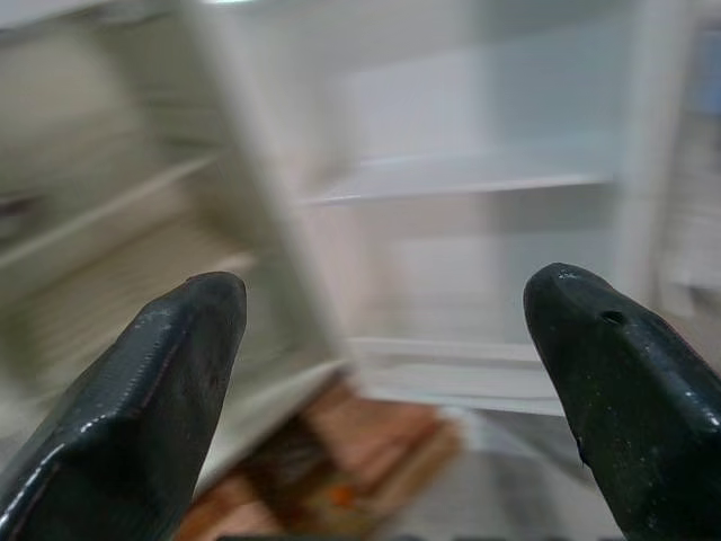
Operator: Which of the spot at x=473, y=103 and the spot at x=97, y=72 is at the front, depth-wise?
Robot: The spot at x=473, y=103.
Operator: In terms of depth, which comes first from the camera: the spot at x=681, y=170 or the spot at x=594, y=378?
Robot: The spot at x=594, y=378.
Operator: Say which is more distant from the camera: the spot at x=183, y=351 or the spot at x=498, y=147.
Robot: The spot at x=498, y=147.
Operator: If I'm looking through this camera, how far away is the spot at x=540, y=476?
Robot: 82.7cm.
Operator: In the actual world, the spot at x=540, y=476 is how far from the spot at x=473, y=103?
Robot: 69.2cm.
